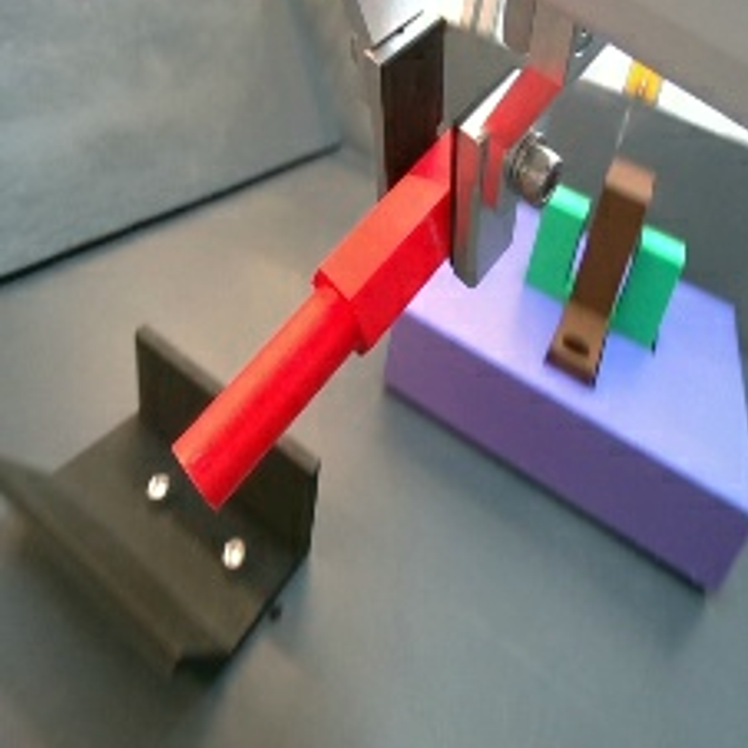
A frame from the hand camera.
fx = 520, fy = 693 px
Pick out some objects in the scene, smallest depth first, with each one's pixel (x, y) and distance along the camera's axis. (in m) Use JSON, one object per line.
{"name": "black metal bracket", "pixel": [187, 580], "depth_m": 0.235}
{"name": "brown latch", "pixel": [577, 345], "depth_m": 0.346}
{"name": "green block", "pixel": [656, 266], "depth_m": 0.357}
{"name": "green block", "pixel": [564, 216], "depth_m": 0.376}

